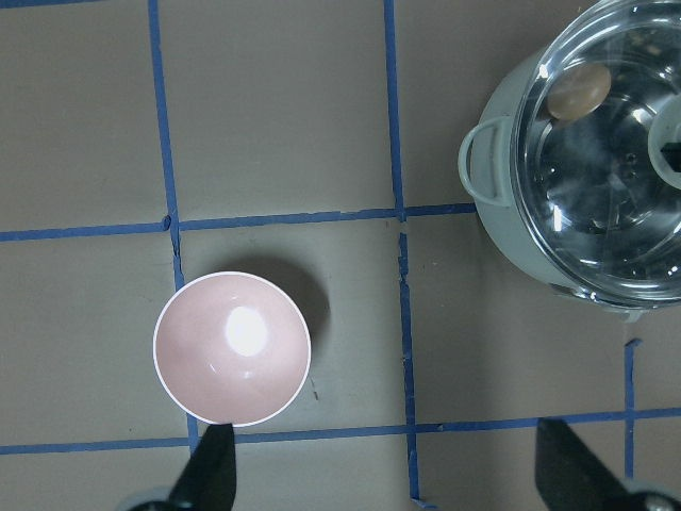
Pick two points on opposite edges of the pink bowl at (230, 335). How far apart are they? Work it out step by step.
True size ≈ 14.7 cm
Edge pixels: (153, 348), (310, 348)
Apparent size = 310 - 153 = 157 px
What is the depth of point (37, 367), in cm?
53.8
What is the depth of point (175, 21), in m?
0.501
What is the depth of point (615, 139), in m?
0.471
